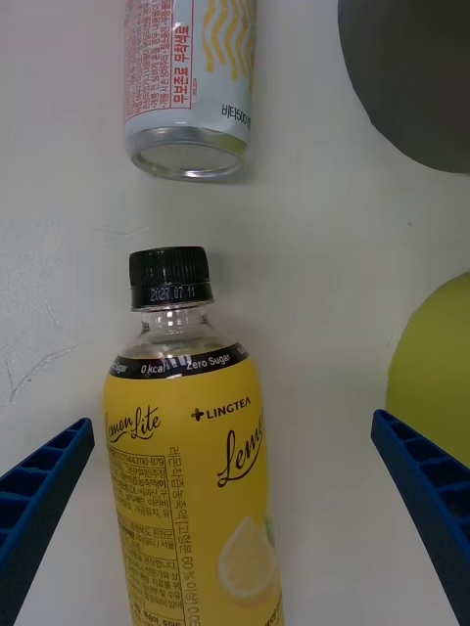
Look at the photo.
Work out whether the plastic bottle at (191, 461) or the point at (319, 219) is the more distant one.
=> point at (319, 219)
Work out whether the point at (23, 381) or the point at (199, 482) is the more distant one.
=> point at (23, 381)
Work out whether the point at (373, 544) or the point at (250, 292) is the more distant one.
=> point at (373, 544)
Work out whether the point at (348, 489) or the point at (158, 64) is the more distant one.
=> point at (348, 489)
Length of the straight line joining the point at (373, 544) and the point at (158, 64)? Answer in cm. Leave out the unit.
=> 27.1
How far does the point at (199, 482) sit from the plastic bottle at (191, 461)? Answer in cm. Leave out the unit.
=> 0.8
